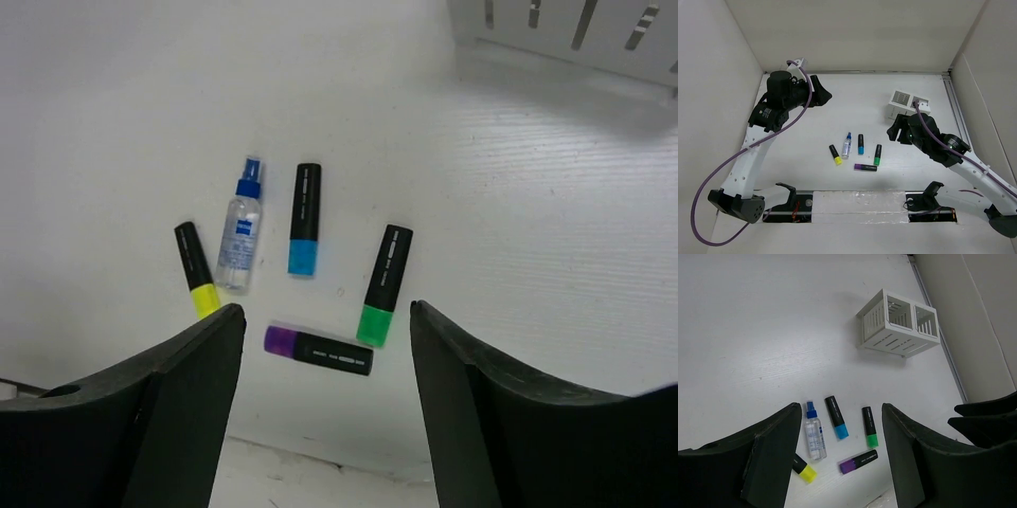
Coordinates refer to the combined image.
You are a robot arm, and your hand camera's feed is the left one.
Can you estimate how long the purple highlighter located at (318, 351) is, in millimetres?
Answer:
105 millimetres
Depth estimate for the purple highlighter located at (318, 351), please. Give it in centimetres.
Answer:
37.9 centimetres
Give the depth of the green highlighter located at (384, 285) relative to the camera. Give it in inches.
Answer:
14.0 inches
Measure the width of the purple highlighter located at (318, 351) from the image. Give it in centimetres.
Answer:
2.6 centimetres
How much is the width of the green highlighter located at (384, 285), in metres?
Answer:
0.026 metres
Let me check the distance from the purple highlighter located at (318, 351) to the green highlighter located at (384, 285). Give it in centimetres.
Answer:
8.8 centimetres
